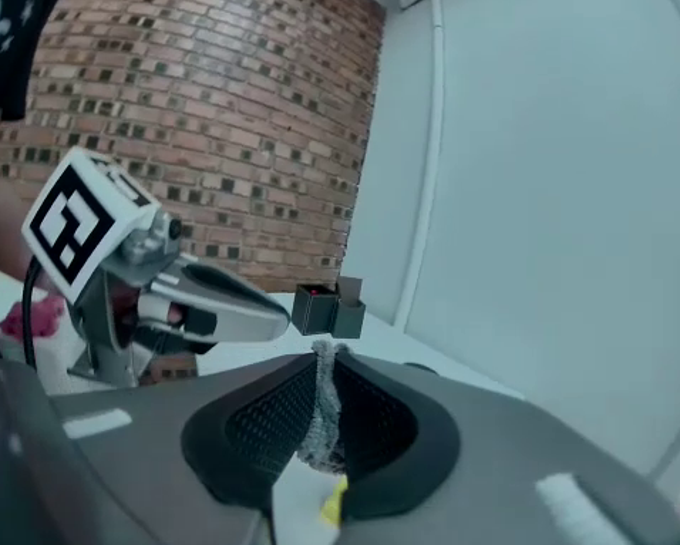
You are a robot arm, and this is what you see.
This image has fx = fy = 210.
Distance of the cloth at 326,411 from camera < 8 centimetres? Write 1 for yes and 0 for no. 0
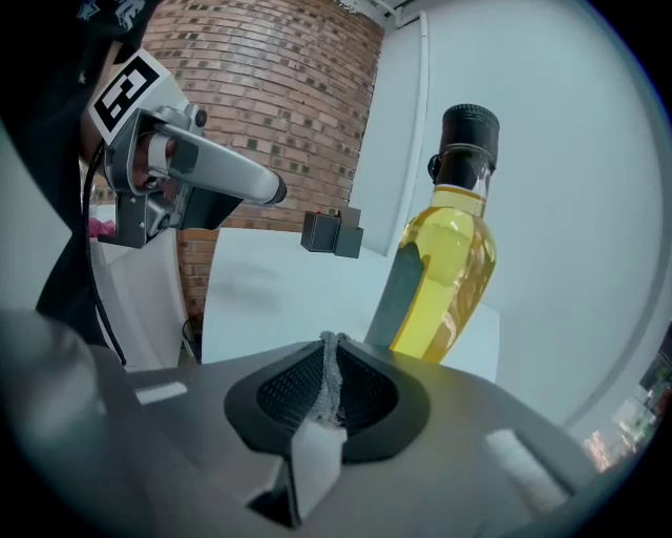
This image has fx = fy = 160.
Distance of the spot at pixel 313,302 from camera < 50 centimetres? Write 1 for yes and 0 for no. 1
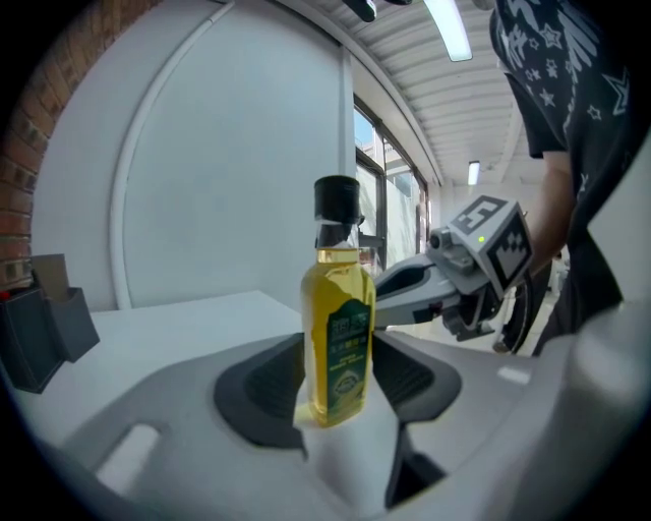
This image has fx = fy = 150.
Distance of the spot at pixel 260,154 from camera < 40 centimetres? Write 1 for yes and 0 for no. 0
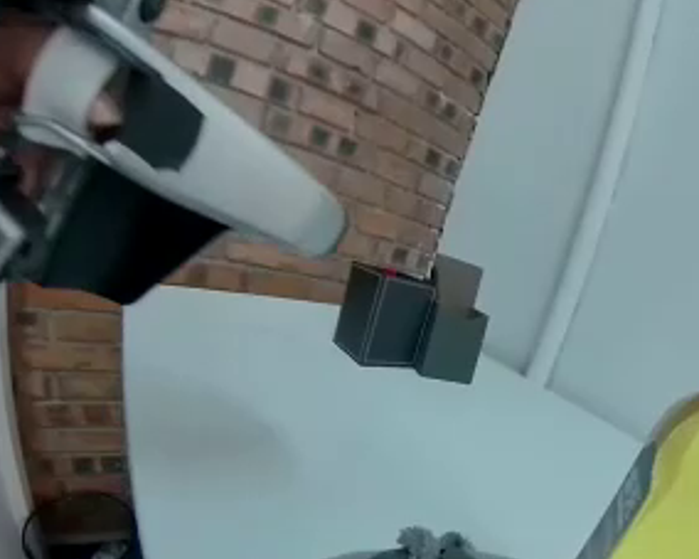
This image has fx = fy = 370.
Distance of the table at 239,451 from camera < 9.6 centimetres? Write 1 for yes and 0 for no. 0
